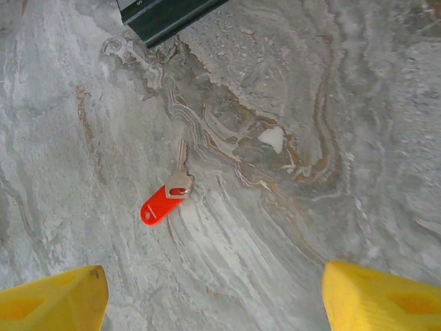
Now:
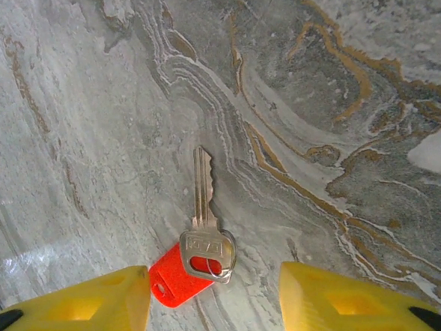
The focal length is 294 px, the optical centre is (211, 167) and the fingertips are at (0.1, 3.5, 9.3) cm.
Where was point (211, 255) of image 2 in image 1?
[181, 186]
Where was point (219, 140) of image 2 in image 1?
[192, 137]
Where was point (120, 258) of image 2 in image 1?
[123, 205]
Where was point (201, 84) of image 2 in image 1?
[187, 115]
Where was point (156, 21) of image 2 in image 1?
[171, 91]
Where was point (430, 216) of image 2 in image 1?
[264, 158]
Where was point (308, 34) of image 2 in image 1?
[229, 100]
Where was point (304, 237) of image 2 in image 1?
[223, 173]
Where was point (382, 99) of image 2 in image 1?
[250, 120]
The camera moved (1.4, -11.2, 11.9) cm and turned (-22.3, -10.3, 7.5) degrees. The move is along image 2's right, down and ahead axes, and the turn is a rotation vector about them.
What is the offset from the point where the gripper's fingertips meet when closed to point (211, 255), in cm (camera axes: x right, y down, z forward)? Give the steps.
Same point in image 1: (181, 186)
Lens distortion: small
Corrected for the turn = (181, 186) rotated by (22.3, 10.3, -7.5) degrees = (229, 69)
Disparity in y = 69 - 255 = -186 px
Pixels from centre = 69 - 167 = -98 px
Depth = (focal length × move down - pixels from centre × move ahead) / disparity = (294 × (-11.2) - (-98) × 11.9) / (-186) = (-3292.8 - (-1166.2)) / (-186) = -2126.6 / (-186) = 11.4 cm
Right of the camera = (x - centre x) × depth / focal length = (211 - 211) × 11.4 / 294 = 0.0 cm
Down from the camera = (y - centre y) × depth / focal length = (255 - 167) × 11.4 / 294 = 3.4 cm
Offset = (right, down, depth) - fingertips = (0.0, 3.4, 11.4) - (0.1, 3.5, 9.3) = (-0.1, -0.1, 2.1) cm
Would the fingertips close on that exact spot? no
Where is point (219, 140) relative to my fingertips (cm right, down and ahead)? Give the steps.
Same point in image 1: (192, 137)
Lens distortion: small
Corrected for the turn = (192, 137) rotated by (22.3, 10.3, -7.5) degrees = (234, 9)
Disparity in y = 9 - 140 = -131 px
Pixels from centre = 9 - 167 = -158 px
Depth = (focal length × move down - pixels from centre × move ahead) / disparity = (294 × (-11.2) - (-158) × 11.9) / (-131) = (-3292.8 - (-1880.2)) / (-131) = -1412.6 / (-131) = 10.8 cm
Right of the camera = (x - centre x) × depth / focal length = (219 - 211) × 10.8 / 294 = 0.3 cm
Down from the camera = (y - centre y) × depth / focal length = (140 - 167) × 10.8 / 294 = -1.0 cm
Offset = (right, down, depth) - fingertips = (0.3, -1.0, 10.8) - (0.1, 3.5, 9.3) = (0.2, -4.5, 1.5) cm
Would the fingertips close on that exact spot? no
